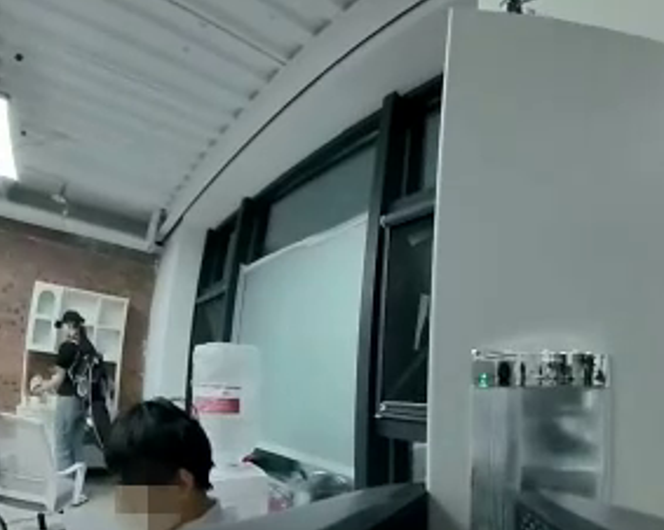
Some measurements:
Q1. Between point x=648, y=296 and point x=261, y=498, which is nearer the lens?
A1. Point x=648, y=296.

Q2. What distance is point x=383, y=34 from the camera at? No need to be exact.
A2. Approximately 150 cm.

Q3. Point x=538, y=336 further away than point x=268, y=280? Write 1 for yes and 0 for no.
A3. 0

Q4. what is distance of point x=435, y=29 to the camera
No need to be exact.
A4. Approximately 135 cm.

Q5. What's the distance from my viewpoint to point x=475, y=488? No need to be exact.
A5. Approximately 8 cm.

